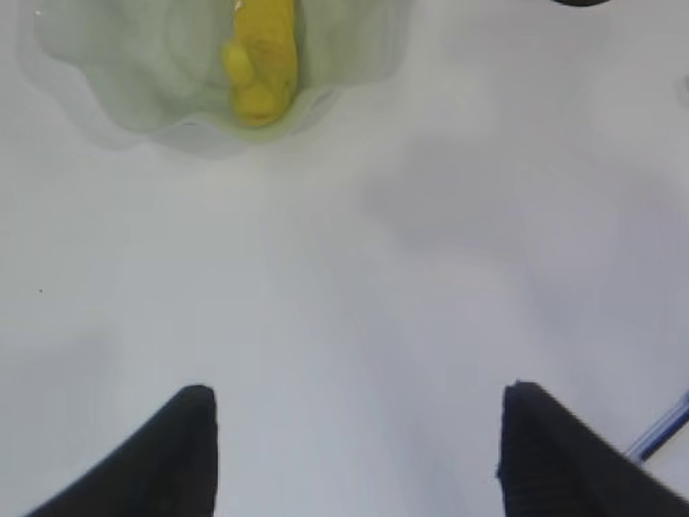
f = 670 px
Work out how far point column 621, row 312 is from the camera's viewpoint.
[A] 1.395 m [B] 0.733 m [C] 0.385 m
[C]
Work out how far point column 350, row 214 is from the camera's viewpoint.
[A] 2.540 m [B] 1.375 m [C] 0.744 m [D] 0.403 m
[D]
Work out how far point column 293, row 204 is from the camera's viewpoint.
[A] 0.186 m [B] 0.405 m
[B]
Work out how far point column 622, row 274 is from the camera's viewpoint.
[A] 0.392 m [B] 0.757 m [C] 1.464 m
[A]
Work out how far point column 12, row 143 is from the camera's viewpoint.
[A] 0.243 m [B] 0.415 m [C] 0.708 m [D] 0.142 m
[B]
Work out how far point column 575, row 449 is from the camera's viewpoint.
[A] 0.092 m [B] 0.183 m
[A]
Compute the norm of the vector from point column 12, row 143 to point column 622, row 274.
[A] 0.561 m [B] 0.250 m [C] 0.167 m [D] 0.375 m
[D]
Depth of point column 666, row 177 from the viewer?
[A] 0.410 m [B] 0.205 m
[A]
